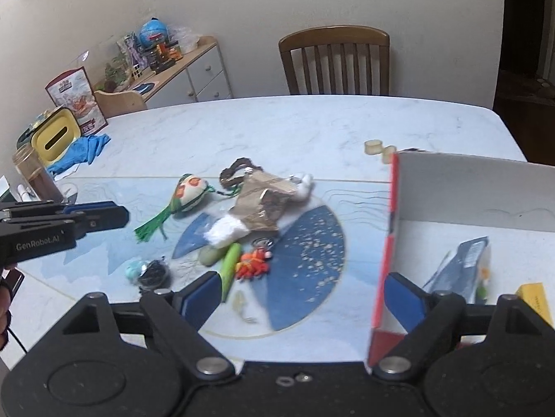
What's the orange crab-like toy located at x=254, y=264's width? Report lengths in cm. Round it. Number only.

5

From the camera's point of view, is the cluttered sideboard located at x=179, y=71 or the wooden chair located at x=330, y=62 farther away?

wooden chair

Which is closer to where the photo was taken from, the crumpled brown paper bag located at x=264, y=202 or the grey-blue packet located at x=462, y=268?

grey-blue packet

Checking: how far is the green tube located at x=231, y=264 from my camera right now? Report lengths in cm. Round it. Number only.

38

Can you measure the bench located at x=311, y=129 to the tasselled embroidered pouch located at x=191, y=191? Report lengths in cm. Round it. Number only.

27

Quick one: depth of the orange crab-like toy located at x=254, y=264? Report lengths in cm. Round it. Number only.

37

